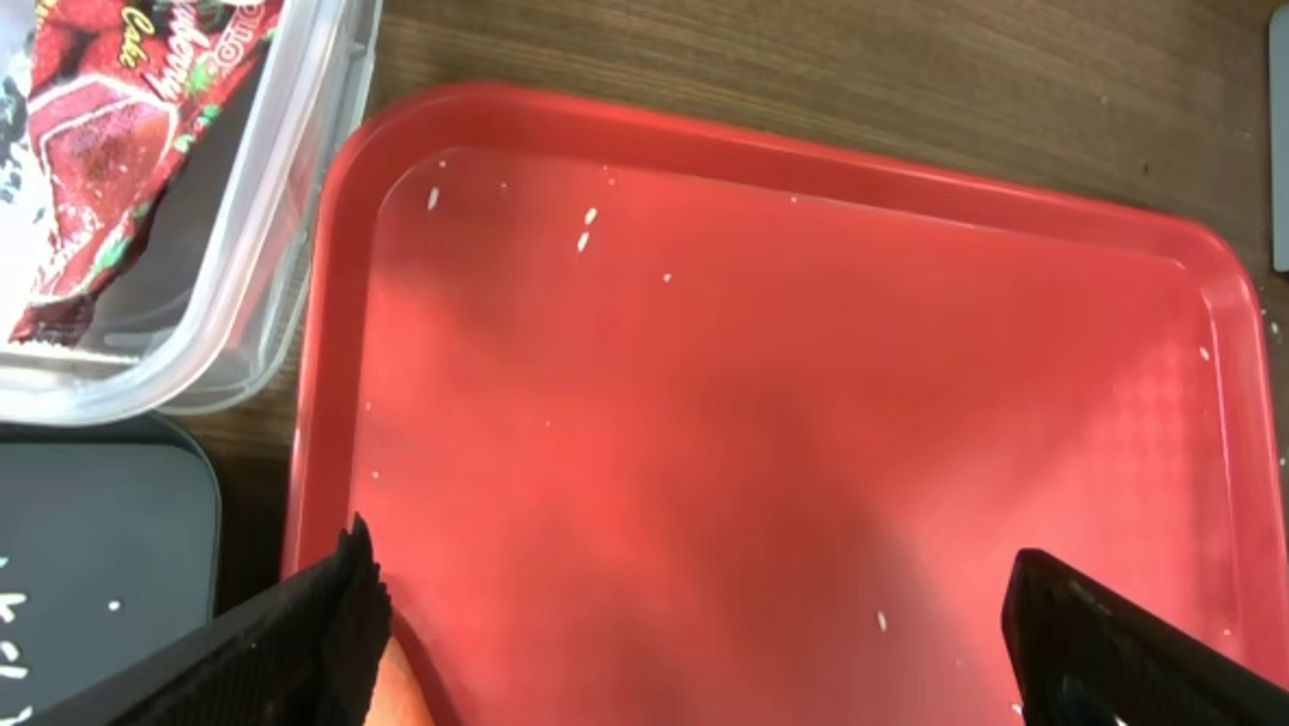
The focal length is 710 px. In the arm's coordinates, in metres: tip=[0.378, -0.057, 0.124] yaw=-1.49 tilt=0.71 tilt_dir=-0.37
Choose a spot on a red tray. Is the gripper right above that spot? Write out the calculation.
Red tray: at (735, 374)
Spot straight below the gripper: (539, 513)
Offset right in the image ≈ 0.066 m
Offset up in the image ≈ 0.047 m
Image right, in the arm's axes = (cos(yaw), sin(yaw)) = (cos(-1.49), sin(-1.49)) = (0.081, -0.997)
Image up, in the arm's axes = (-sin(yaw), cos(yaw)) = (0.997, 0.081)
Move = offset right * image right + offset up * image up = 0.066 * (0.081, -0.997) + 0.047 * (0.997, 0.081) = (0.052, -0.062) m
New position = tip + move = (0.378, -0.057) + (0.052, -0.062) = (0.430, -0.119) m
Distance to move = sqrt(0.052^2 + (-0.062)^2) = 0.081 m
Lined up (within 0.02 m)? 0.081 >= 0.02, so no
